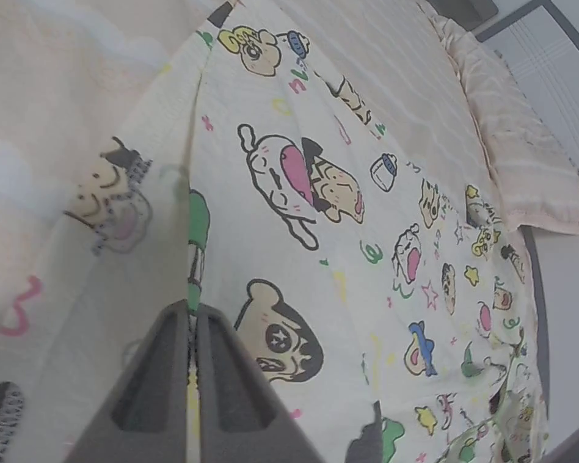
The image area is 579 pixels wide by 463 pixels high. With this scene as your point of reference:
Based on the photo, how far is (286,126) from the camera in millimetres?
160

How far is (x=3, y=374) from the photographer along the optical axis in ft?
0.21

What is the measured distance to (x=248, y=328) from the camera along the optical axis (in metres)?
0.12

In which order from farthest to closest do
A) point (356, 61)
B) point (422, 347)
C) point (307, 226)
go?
point (356, 61)
point (422, 347)
point (307, 226)

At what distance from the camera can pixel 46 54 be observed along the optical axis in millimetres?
80

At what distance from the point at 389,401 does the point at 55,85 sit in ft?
0.76

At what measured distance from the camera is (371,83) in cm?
28.9

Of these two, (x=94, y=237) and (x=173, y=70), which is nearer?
(x=94, y=237)

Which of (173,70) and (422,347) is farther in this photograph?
(422,347)

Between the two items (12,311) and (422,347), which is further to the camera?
(422,347)

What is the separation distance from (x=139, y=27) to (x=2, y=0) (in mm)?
63

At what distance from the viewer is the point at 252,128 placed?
0.14 metres

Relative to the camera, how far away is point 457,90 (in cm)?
67.9

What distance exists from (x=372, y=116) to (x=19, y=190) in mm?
233

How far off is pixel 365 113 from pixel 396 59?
0.23 metres

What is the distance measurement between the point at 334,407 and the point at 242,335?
0.180 ft

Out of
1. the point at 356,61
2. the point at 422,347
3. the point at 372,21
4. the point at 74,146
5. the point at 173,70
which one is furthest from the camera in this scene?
the point at 372,21

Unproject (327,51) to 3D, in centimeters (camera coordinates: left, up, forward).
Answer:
(-3.9, 14.5, 24.0)

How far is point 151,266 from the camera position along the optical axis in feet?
0.33

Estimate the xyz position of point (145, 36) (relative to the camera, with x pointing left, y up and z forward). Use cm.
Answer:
(6.2, 8.7, 11.3)

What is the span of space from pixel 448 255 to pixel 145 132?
0.30 meters

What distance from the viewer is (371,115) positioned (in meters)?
0.24

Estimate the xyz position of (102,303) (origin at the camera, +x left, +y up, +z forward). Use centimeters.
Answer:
(5.5, -2.5, 8.7)
